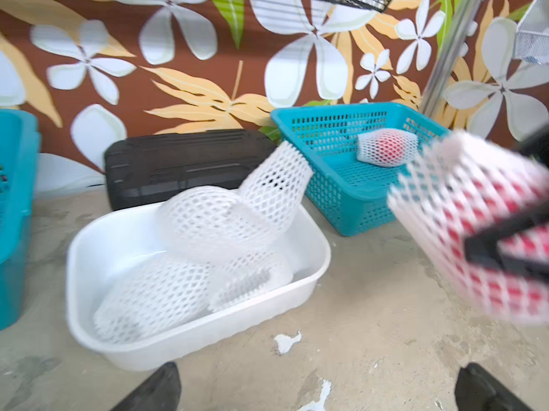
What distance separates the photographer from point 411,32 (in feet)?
1.931

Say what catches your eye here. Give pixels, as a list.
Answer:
- mesh [458, 191]

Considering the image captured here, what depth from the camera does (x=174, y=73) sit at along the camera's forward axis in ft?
1.525

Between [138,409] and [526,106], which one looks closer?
[138,409]

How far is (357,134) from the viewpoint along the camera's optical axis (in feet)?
1.985

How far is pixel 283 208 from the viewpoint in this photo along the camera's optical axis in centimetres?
33.8

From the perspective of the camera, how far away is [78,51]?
41.1 cm

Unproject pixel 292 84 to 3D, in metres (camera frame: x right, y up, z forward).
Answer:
(0.038, 0.213, 0.549)

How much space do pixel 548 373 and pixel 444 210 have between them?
1.120ft

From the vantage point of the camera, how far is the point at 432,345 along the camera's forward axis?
0.306 metres

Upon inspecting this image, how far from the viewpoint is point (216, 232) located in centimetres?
28.9

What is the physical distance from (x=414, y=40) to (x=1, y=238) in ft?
2.370

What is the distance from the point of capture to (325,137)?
57.1 centimetres

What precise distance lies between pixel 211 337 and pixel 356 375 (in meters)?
0.152

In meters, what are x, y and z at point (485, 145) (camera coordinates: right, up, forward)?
(0.107, 0.028, 0.129)

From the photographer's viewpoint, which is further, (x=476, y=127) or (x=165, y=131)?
(x=476, y=127)

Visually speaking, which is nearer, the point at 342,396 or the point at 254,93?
the point at 342,396

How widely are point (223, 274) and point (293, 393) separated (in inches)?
5.02
